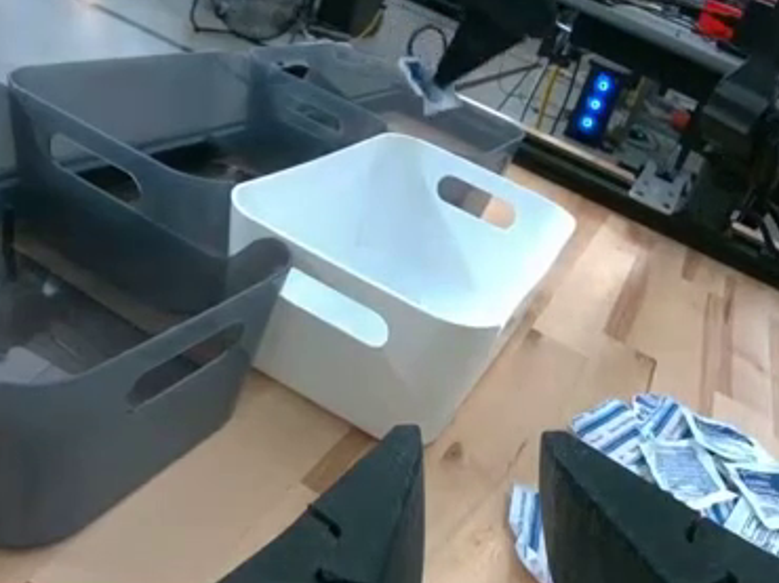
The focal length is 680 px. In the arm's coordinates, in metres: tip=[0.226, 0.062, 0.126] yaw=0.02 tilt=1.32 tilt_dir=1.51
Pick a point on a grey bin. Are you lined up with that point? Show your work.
Grey bin: at (11, 339)
Going straight down, the gripper lands: below the image
Gap right in the image ≈ -0.171 m
Gap up in the image ≈ 0.189 m
Image right, in the arm's axes = (cos(yaw), sin(yaw)) = (cos(0.02), sin(0.02)) = (1.000, 0.020)
Image up, in the arm's axes = (-sin(yaw), cos(yaw)) = (-0.020, 1.000)
Move = gap right × image right + gap up × image up = -0.171 × (1.000, 0.020) + 0.189 × (-0.020, 1.000) = (-0.175, 0.186) m
Target = tip + move = (0.226, 0.062) + (-0.175, 0.186) = (0.051, 0.248) m
Length of the move = √((-0.175)² + 0.186²) = 0.255 m
Lined up (within 0.02 m)? 0.255 ≥ 0.02, so no
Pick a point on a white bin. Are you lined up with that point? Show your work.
White bin: at (428, 270)
Going straight down, the gripper lands: below the image
Gap right in the image ≈ 0.038 m
Gap up in the image ≈ 0.338 m
Image right, in the arm's axes = (cos(yaw), sin(yaw)) = (cos(0.02), sin(0.02)) = (1.000, 0.020)
Image up, in the arm's axes = (-sin(yaw), cos(yaw)) = (-0.020, 1.000)
Move = gap right × image right + gap up × image up = 0.038 × (1.000, 0.020) + 0.338 × (-0.020, 1.000) = (0.031, 0.339) m
Target = tip + move = (0.226, 0.062) + (0.031, 0.339) = (0.257, 0.401) m
Length of the move = √(0.031² + 0.339²) = 0.340 m
Lined up (within 0.02 m)? 0.340 ≥ 0.02, so no
